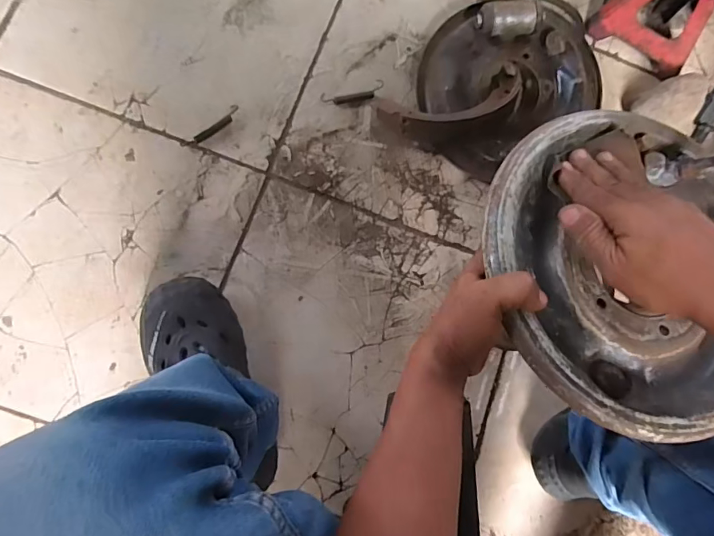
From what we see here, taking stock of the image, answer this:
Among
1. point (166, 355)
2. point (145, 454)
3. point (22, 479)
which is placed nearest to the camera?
point (22, 479)

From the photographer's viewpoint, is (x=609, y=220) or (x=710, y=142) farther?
(x=710, y=142)

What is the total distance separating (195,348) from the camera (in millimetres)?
553

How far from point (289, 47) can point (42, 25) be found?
33.0cm

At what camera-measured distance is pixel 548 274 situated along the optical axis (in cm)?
36.7

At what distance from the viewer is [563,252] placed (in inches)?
14.24

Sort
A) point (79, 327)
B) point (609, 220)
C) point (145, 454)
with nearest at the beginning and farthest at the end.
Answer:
1. point (145, 454)
2. point (609, 220)
3. point (79, 327)

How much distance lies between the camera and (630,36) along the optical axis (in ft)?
2.399

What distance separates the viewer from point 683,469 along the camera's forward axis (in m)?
0.439

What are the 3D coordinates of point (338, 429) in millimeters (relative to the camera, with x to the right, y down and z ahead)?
(-23, 219, 612)

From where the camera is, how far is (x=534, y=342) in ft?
1.056

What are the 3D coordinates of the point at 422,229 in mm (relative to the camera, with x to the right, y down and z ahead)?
(98, -56, 675)

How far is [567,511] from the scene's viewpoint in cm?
61.9

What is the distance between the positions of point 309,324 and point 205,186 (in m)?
0.240

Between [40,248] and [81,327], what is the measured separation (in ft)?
0.383

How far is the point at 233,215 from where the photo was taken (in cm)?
64.9

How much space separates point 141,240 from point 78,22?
12.42 inches

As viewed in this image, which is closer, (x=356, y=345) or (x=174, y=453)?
(x=174, y=453)

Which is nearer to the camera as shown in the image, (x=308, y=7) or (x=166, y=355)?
(x=166, y=355)

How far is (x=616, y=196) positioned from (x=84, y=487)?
1.201 feet

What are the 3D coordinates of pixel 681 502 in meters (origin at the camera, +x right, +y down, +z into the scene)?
(0.315, 0.228, 0.422)

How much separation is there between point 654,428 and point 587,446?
24.7 centimetres

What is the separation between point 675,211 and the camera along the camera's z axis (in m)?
0.307
